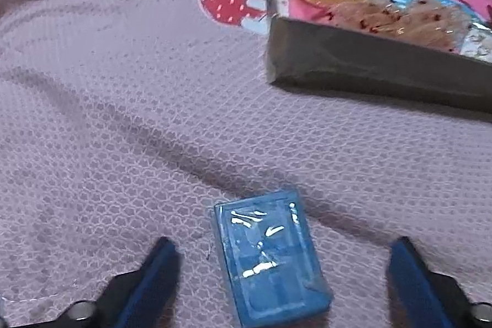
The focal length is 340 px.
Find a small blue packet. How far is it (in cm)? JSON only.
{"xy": [277, 283], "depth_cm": 9.8}
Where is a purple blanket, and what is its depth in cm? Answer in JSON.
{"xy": [78, 106], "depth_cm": 14.9}
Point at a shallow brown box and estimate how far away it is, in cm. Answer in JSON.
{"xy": [308, 54], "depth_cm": 16.0}
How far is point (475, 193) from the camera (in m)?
0.149
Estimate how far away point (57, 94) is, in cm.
15.3
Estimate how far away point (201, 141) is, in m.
0.145
